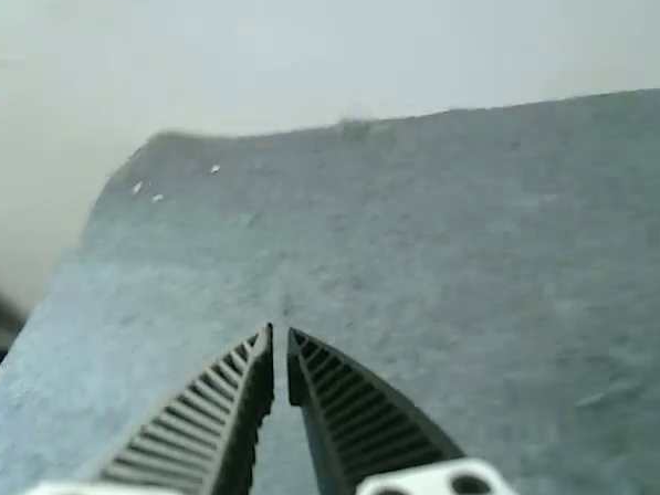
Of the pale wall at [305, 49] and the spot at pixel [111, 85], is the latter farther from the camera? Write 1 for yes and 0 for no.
1

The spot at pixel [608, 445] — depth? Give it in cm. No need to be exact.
24 centimetres from the camera.

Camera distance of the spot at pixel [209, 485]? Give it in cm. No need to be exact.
Depth: 8 centimetres.

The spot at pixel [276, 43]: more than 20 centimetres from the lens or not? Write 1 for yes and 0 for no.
1

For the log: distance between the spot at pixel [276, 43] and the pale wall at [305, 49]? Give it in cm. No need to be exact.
Straight line: 3 centimetres.

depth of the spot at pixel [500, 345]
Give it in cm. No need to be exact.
The depth is 29 centimetres.

